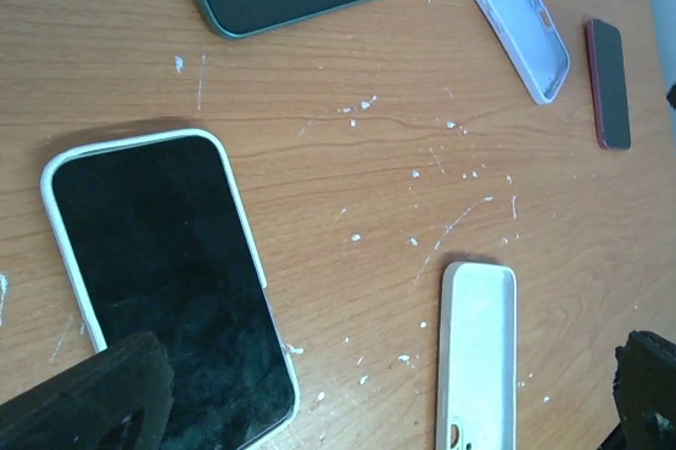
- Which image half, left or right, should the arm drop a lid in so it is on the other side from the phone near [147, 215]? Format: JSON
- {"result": "right"}
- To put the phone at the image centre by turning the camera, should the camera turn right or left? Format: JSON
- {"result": "left"}
